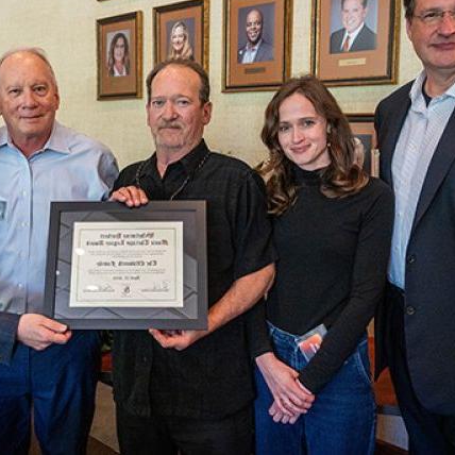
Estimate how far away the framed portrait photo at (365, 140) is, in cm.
222.7
